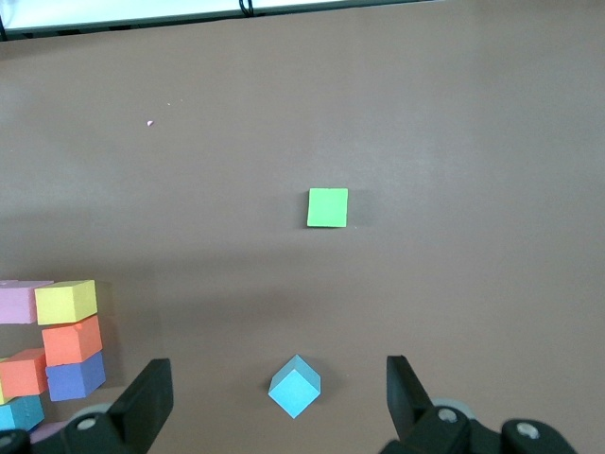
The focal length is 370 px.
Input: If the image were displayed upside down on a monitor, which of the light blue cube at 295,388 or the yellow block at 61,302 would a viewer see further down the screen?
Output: The yellow block
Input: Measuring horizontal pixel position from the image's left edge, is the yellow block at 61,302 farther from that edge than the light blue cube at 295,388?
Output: No
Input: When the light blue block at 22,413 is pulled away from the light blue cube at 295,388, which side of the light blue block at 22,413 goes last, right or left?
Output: Right
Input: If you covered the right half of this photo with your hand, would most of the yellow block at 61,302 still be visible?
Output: Yes
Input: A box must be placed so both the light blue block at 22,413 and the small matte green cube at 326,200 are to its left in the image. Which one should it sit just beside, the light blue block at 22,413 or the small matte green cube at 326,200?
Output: The small matte green cube
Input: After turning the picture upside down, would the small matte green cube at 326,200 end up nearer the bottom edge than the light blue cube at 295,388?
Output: Yes
